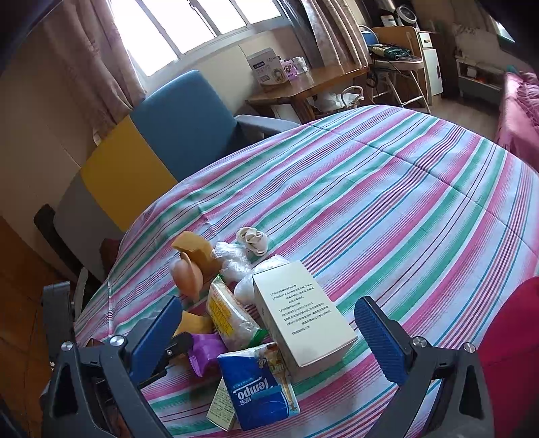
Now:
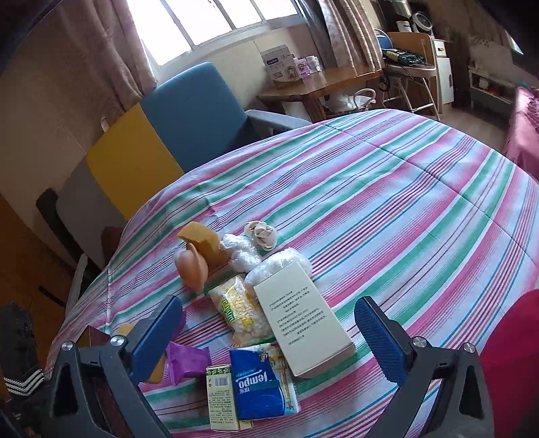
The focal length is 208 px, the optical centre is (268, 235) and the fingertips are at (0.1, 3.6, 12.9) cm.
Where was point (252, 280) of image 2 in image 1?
[241, 289]
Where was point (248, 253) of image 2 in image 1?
[238, 263]
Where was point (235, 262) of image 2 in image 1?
[226, 272]
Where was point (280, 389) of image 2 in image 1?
[282, 393]
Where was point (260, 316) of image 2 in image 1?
[253, 322]
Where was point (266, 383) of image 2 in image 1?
[267, 390]
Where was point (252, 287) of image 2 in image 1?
[242, 295]
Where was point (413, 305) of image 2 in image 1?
[406, 302]
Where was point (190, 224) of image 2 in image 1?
[183, 234]
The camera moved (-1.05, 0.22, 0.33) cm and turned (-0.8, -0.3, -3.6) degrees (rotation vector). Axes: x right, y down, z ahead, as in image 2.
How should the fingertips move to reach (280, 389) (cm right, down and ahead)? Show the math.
In image 1: (282, 393)
Lens distortion: too large to triangulate
Depth by eye ≈ 14.1 cm
Right of the camera ≈ 1.1 cm
Down from the camera ≈ 13.2 cm
Offset = (right, down, depth) − fingertips = (1.1, 13.2, 14.1) − (0.1, 3.6, 12.9) = (1.0, 9.6, 1.2) cm
Between the fingers? no
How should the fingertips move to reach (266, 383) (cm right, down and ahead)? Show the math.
In image 1: (267, 390)
Lens distortion: too large to triangulate
Depth by eye ≈ 14.8 cm
Right of the camera ≈ -0.2 cm
Down from the camera ≈ 12.9 cm
Offset = (right, down, depth) − fingertips = (-0.2, 12.9, 14.8) − (0.1, 3.6, 12.9) = (-0.3, 9.3, 1.9) cm
Between the fingers? no
